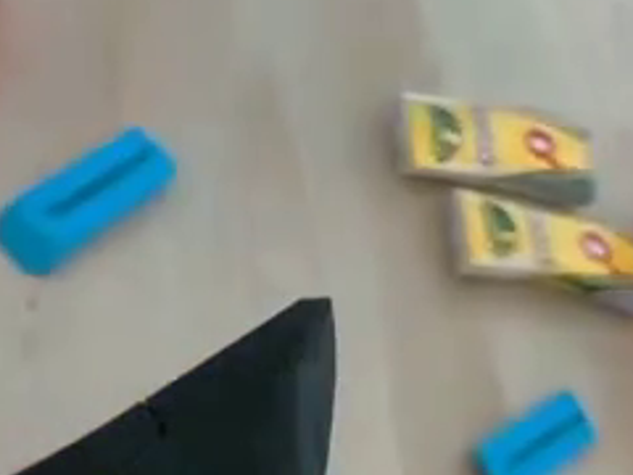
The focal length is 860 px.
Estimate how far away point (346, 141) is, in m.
0.352
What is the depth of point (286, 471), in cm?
8.3
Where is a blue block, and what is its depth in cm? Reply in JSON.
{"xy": [64, 215], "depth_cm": 26.2}
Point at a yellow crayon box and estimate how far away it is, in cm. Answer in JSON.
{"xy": [473, 143], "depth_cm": 35.8}
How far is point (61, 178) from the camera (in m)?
0.268
